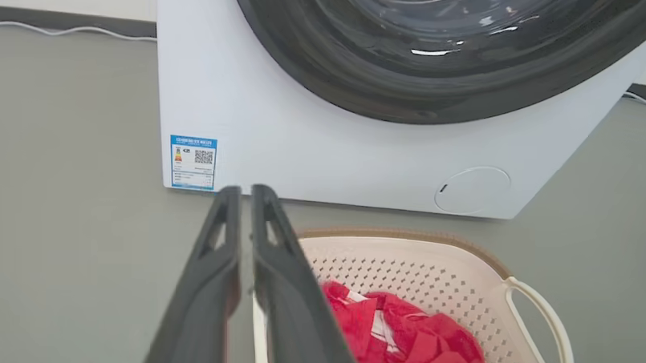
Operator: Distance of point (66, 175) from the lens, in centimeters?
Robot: about 53.7 centimeters
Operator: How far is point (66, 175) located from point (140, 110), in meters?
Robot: about 0.217 meters
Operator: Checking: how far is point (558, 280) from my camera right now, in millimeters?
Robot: about 692 millimeters
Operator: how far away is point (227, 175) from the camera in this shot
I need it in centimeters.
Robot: about 57.2 centimeters
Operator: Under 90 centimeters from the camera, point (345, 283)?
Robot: yes
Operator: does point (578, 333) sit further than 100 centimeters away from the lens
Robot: no
